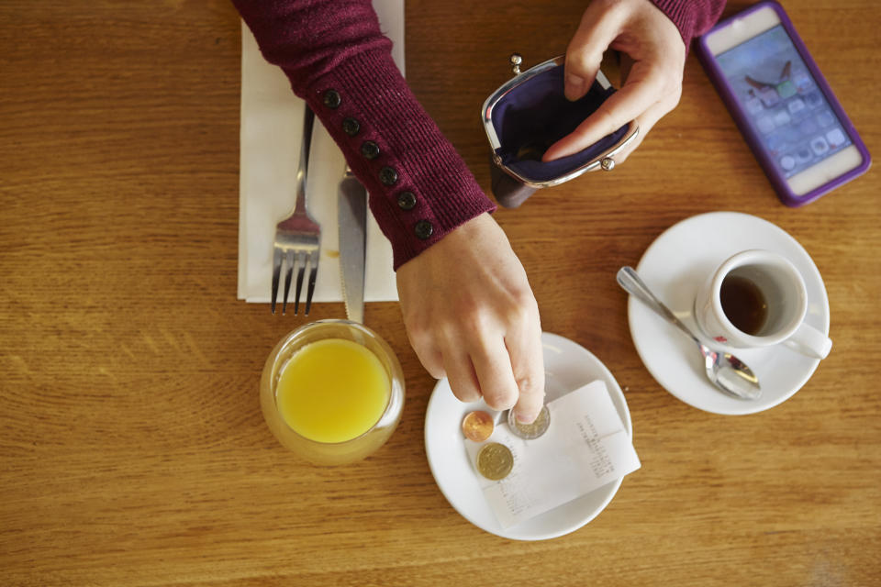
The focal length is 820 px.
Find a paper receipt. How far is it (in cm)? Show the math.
Location: (560, 456)
Edge pixels: (488, 502), (620, 419)
Apparent size = √((620 - 488)² + (502 - 419)²) = 156 px
Physical size ≈ 9.8 cm
Depth = focal length · physical size / apparent size = 820 · 9.8 / 156 = 51.5 cm
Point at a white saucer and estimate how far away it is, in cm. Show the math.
Location: (462, 473)
Edge pixels: (451, 503), (607, 369)
Apparent size = √((607 - 451)² + (503 - 369)²) = 206 px
Physical size ≈ 13.0 cm
Depth = focal length · physical size / apparent size = 820 · 13.0 / 206 = 51.7 cm
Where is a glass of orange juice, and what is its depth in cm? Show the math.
Location: (331, 392)
Edge pixels: (296, 329), (368, 454)
Apparent size = √((368 - 296)² + (454 - 329)²) = 144 px
Physical size ≈ 8.8 cm
Depth = focal length · physical size / apparent size = 820 · 8.8 / 144 = 50.1 cm
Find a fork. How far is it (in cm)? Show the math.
Location: (297, 233)
Edge pixels: (294, 312), (308, 106)
Apparent size = √((308 - 294)² + (312 - 106)²) = 206 px
Physical size ≈ 13.1 cm
Depth = focal length · physical size / apparent size = 820 · 13.1 / 206 = 52.1 cm
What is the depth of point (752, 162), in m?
0.56
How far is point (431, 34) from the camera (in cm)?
54.9
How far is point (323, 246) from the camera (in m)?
0.53
